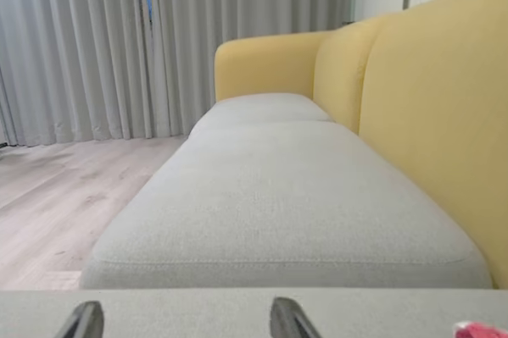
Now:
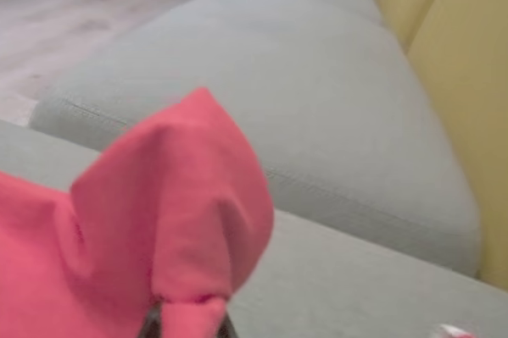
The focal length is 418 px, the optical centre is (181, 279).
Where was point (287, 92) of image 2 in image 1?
[273, 199]
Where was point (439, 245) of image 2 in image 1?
[447, 273]
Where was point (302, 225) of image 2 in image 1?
[323, 292]
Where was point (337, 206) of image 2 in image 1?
[347, 270]
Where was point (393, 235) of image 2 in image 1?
[404, 278]
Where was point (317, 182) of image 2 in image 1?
[323, 257]
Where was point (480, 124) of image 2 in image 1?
[440, 168]
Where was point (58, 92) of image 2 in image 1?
[98, 257]
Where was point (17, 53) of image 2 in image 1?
[40, 239]
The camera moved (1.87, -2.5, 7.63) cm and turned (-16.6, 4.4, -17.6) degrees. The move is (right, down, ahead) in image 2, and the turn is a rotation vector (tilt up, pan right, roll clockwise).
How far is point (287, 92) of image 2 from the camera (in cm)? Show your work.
Match in image 1: (273, 199)
Lens distortion: small
Without the rotation = (273, 199) rotated by (16.6, -4.4, 17.6) degrees = (288, 97)
Disparity in y = 97 − 92 = 5 px, too small to triangulate
Depth by eye ≈ 53.0 cm
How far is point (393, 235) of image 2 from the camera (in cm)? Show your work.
Match in image 1: (404, 278)
Lens distortion: small
Without the rotation = (404, 278) rotated by (16.6, -4.4, 17.6) degrees = (377, 221)
Disparity in x = 377 − 393 = -16 px
Pixels from centre = 377 − 181 = 196 px
Depth = (focal length × move right − pixels from centre × move ahead) ÷ disparity = (418 × 1.87 − 196 × 7.63) ÷ (-16) = (781.66 − 1495.48) ÷ (-16) = -713.82 ÷ (-16) = 44.6 cm
